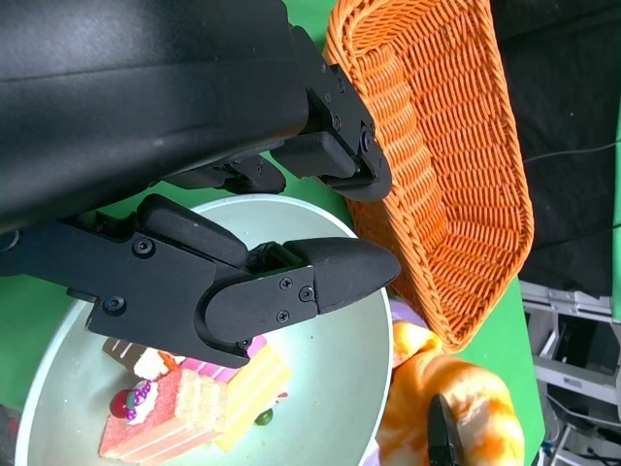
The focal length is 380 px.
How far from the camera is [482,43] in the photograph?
0.34 m

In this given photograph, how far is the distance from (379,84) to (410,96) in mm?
50

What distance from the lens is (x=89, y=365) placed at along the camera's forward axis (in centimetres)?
18.1

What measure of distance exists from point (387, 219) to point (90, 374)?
20.2 centimetres

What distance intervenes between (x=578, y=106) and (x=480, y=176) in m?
0.45

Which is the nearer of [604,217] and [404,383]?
[404,383]

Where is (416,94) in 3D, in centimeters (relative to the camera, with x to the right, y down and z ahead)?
(10.1, -14.2, 38.6)

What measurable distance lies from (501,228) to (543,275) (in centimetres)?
62.6

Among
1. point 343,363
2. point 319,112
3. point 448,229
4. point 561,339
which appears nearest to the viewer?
point 319,112

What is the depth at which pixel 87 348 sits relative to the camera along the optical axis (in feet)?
0.58

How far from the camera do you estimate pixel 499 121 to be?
1.193ft

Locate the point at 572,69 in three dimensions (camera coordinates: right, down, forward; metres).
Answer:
(0.449, -0.290, 0.661)

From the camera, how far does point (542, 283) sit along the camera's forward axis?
93.3 centimetres

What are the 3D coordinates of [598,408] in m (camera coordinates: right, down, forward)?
(0.885, 0.547, 1.185)

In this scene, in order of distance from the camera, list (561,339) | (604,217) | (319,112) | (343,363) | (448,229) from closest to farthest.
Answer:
(319,112) < (343,363) < (448,229) < (604,217) < (561,339)

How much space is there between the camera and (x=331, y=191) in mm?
324

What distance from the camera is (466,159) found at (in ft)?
1.30

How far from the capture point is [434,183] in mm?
419

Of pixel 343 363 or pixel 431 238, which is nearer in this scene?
pixel 343 363

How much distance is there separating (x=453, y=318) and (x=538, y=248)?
0.67 meters

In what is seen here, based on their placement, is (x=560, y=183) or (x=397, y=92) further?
(x=560, y=183)

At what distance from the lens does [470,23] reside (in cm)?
33.3

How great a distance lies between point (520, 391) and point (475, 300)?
0.34m
